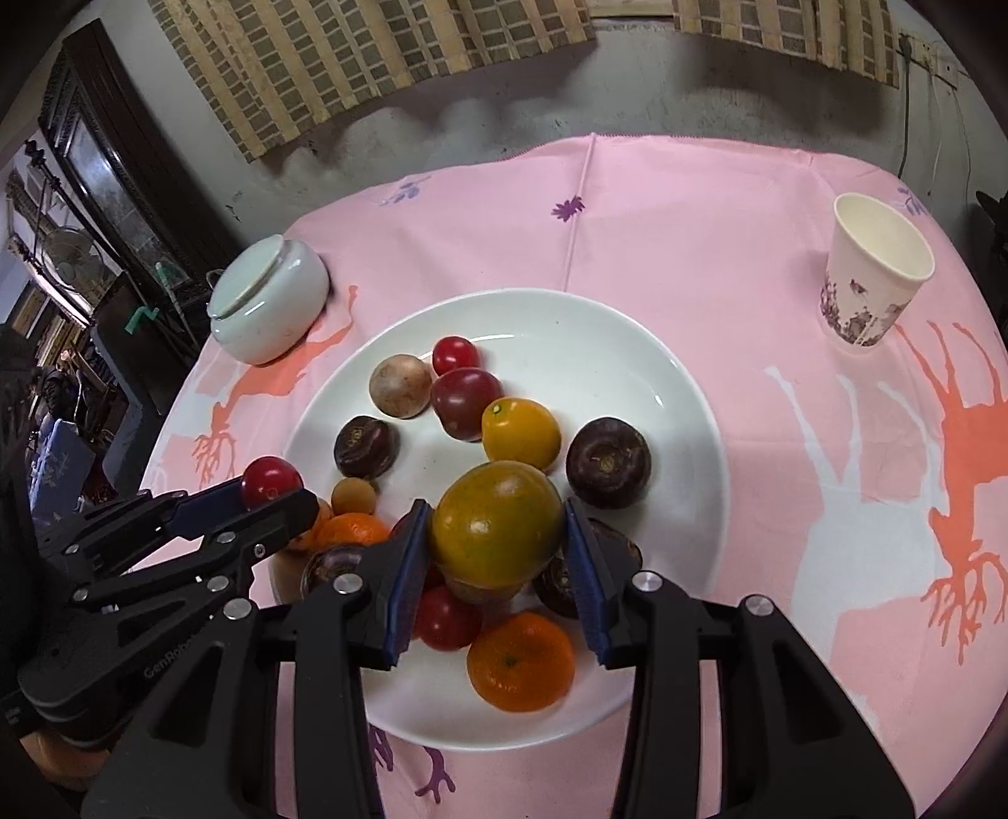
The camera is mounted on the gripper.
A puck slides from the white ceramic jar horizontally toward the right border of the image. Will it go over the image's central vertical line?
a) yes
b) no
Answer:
a
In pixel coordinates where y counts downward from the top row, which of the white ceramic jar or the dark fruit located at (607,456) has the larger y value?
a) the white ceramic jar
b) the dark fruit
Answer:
b
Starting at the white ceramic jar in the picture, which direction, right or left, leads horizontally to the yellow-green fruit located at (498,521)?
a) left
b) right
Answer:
b
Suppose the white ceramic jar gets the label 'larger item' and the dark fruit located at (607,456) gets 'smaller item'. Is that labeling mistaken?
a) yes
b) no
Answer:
b
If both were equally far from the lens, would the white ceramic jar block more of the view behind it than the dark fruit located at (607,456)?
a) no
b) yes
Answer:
b
